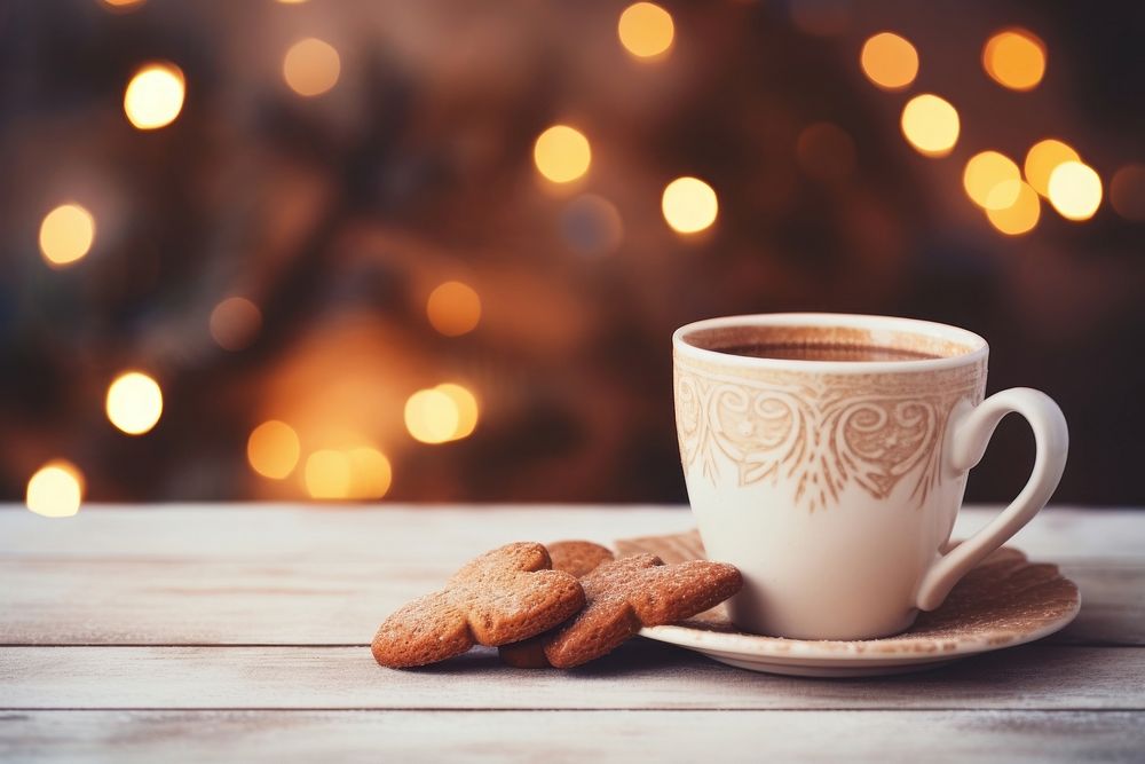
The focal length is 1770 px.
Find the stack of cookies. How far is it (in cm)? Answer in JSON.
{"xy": [550, 606], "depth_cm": 47.8}
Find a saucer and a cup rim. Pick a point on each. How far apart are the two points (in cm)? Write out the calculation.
Saucer: at (929, 644), depth ≈ 46.5 cm
Cup rim: at (835, 320), depth ≈ 54.8 cm
Offset in the image plane ≈ 8.9 cm
Depth offset = 54.8 - 46.5 = 8.3 cm
Distance = √(offset in the image plane² + depth offset²) = √(8.9² + 8.3²) = 12.2 cm
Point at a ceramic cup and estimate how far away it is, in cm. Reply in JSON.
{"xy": [844, 465], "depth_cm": 47.7}
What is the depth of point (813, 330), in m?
0.550
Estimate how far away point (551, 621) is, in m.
0.479
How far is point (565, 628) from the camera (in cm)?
48.8
